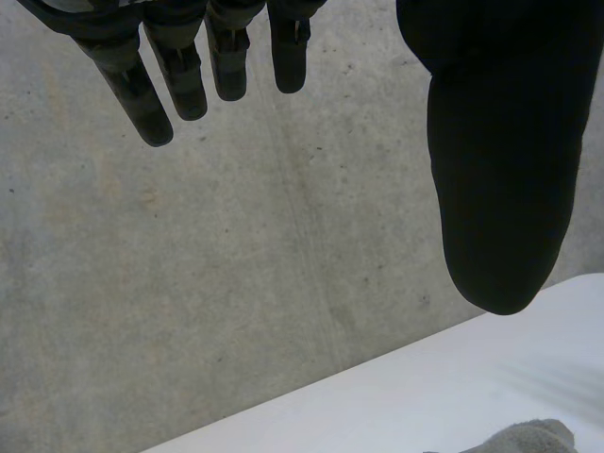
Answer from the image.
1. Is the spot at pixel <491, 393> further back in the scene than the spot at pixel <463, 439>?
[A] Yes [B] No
[A]
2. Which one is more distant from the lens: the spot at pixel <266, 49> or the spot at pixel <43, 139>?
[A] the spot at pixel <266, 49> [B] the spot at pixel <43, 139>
[A]
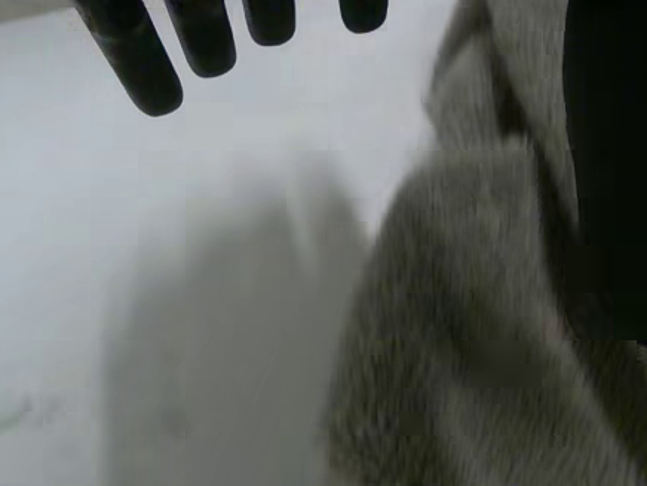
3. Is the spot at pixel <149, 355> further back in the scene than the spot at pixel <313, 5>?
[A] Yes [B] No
[B]
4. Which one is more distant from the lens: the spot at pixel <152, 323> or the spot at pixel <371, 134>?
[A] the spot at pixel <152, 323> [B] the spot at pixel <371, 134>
[B]
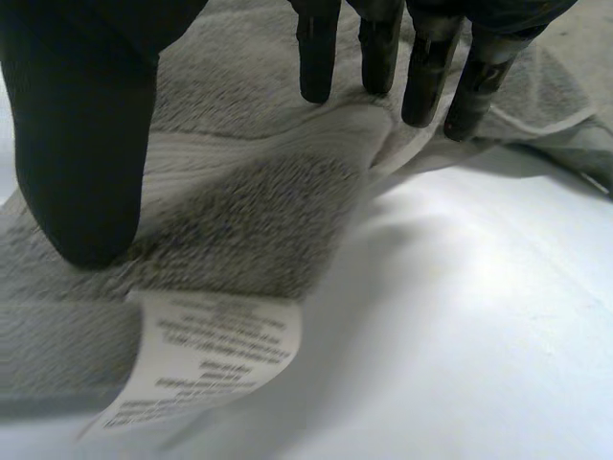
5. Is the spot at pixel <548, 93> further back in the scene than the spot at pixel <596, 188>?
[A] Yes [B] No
[B]
